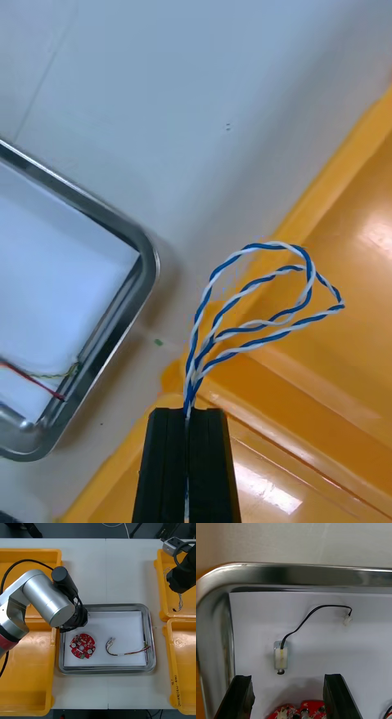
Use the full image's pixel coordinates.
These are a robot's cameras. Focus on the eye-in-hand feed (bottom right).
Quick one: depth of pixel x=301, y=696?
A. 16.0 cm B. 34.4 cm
A
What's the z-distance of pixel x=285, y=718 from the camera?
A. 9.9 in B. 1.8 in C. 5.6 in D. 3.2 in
C
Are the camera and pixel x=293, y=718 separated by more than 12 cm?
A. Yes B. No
A
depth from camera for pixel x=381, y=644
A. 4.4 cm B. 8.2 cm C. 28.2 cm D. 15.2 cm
D
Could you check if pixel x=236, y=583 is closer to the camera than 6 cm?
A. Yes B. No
B
